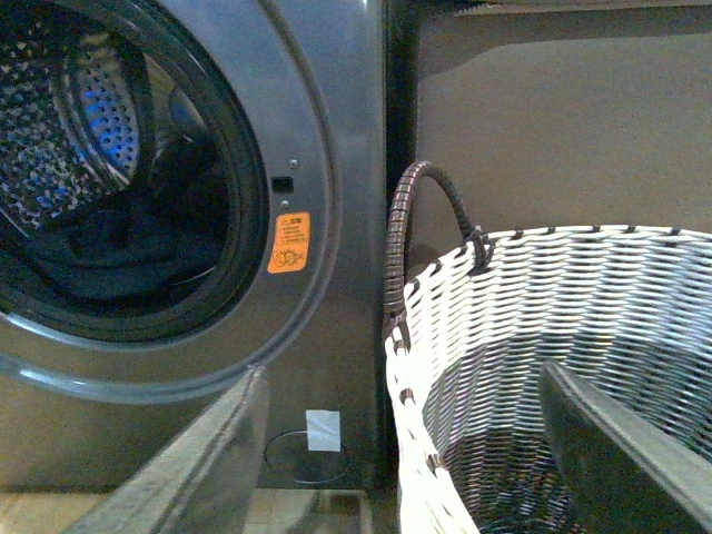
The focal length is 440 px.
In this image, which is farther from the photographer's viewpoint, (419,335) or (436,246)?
(436,246)

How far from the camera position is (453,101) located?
361 millimetres

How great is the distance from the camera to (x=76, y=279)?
484 mm

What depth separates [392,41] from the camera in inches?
13.07

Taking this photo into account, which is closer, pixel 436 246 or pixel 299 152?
pixel 299 152

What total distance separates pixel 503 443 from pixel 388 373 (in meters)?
0.375

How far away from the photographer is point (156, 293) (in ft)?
1.540

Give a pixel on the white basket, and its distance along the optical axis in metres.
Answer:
(623,302), 0.444 metres

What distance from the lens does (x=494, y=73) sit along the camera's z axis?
13.74 inches

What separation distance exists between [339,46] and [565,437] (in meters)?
0.308

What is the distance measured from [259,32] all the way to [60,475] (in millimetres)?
641

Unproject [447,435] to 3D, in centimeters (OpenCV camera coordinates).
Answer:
(10.2, 18.3, 49.4)

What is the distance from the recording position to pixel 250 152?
14.49 inches

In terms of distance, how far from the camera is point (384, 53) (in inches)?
12.79

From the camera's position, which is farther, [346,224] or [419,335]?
[346,224]

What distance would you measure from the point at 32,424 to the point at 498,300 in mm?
584

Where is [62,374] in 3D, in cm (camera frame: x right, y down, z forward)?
(-34.3, 11.9, 51.2)

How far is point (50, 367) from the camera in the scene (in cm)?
50.9
